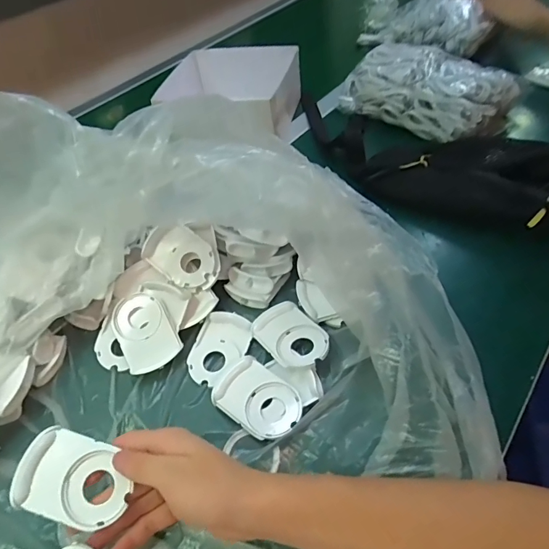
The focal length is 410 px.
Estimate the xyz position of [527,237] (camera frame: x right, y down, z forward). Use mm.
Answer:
(278, -40, 453)

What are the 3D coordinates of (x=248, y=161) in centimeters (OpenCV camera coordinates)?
(-2.2, -9.4, 34.1)

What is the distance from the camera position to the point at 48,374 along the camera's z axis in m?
0.428

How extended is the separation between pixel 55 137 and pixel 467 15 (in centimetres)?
74.2

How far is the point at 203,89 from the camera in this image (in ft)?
2.740

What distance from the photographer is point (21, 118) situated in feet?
1.250

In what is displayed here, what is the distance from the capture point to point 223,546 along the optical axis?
32.0 centimetres

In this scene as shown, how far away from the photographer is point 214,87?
2.720 feet

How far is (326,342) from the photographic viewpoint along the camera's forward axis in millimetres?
408

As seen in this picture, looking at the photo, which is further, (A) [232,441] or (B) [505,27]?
(B) [505,27]

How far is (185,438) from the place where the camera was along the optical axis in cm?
31.1

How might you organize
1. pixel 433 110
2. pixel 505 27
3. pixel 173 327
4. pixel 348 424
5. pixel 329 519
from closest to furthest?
1. pixel 329 519
2. pixel 348 424
3. pixel 173 327
4. pixel 433 110
5. pixel 505 27

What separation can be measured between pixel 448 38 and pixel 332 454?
76.7 centimetres

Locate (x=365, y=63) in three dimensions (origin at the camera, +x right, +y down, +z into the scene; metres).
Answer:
(0.150, -0.348, 0.678)

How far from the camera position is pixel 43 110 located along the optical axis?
1.222ft

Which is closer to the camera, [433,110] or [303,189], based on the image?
[303,189]

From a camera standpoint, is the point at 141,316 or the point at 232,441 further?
the point at 141,316

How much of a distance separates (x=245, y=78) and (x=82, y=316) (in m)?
0.557

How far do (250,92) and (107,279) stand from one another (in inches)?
20.88

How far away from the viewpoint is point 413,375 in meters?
0.314

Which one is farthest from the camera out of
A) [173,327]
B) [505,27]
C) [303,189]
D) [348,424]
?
[505,27]

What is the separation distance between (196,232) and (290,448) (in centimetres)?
24.7

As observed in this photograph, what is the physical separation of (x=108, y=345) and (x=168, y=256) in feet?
0.380
